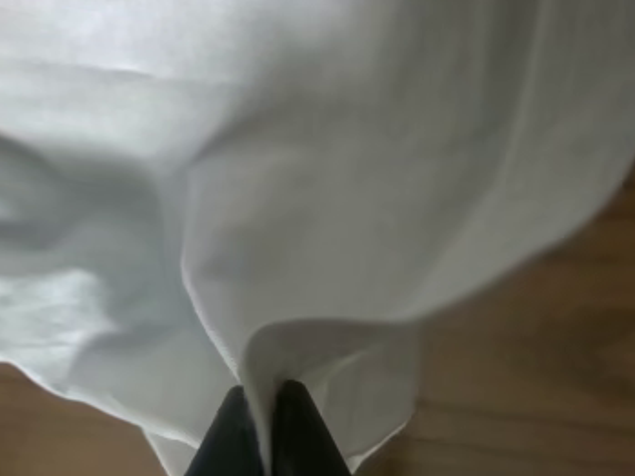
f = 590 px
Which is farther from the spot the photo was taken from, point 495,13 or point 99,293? Point 99,293
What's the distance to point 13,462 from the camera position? 26.5 centimeters
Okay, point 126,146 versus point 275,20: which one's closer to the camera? Point 275,20
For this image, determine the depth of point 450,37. 12.6 centimeters
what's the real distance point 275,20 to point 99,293 10.5 centimeters
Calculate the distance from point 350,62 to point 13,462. 24.5 centimeters
